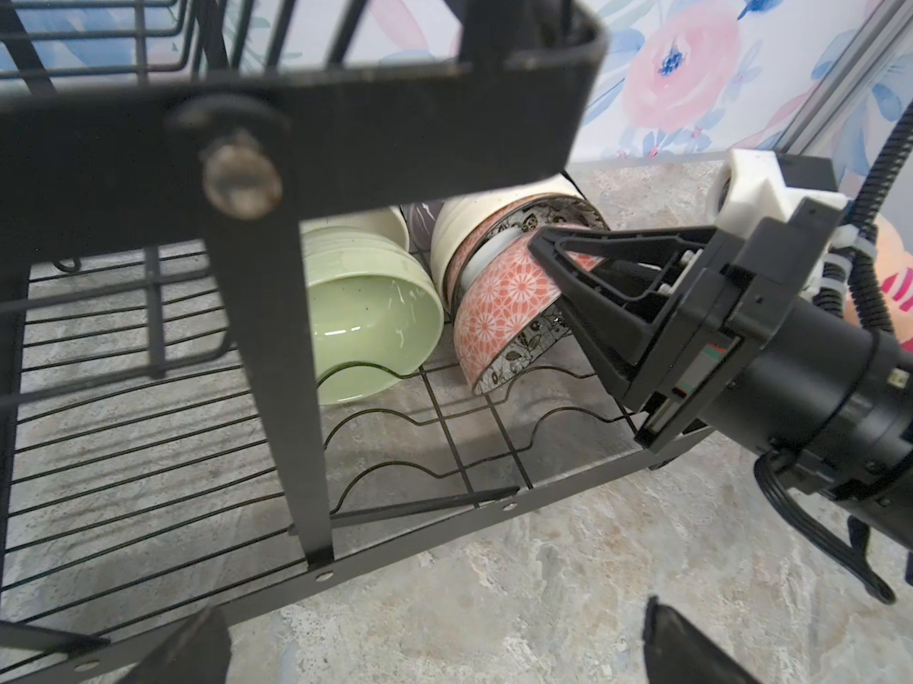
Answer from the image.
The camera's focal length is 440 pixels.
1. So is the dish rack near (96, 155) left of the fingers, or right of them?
Left.
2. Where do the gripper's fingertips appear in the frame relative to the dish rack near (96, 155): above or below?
Below.
